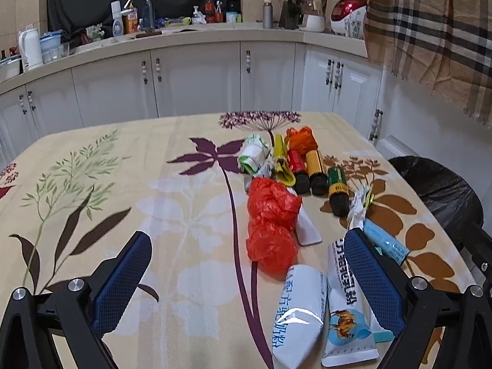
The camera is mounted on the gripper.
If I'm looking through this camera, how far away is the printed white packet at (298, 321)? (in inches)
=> 5.2 inches
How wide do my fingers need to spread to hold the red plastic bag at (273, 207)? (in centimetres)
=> 4.2 centimetres
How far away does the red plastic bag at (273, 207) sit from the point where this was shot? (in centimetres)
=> 21.3 centimetres
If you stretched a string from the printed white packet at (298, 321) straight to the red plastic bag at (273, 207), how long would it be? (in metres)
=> 0.105 metres
